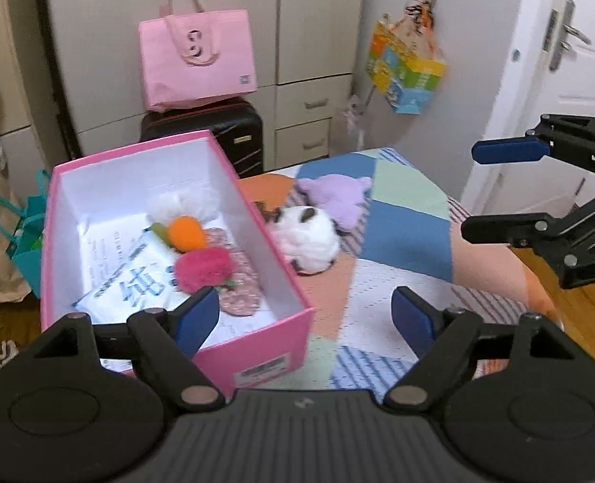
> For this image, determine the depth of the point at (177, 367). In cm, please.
7.3 cm
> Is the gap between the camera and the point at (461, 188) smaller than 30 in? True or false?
False
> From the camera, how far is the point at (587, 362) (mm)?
57 mm
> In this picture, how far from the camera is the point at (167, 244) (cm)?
39.2 cm
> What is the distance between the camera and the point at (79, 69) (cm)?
79.2 cm
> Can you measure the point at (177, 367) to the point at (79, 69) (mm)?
1067 mm
